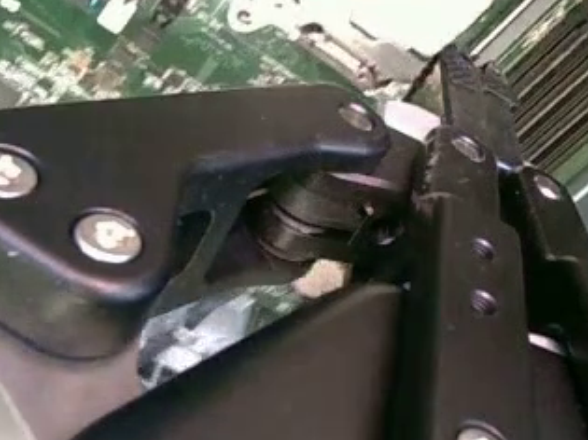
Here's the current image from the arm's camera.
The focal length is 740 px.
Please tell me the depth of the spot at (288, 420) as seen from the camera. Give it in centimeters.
6.9 cm
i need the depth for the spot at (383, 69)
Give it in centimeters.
21.9 cm
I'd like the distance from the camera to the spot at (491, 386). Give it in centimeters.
7.1 cm
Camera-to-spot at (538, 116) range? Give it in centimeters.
22.7 cm
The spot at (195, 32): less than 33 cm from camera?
yes
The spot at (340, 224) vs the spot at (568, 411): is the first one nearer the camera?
no
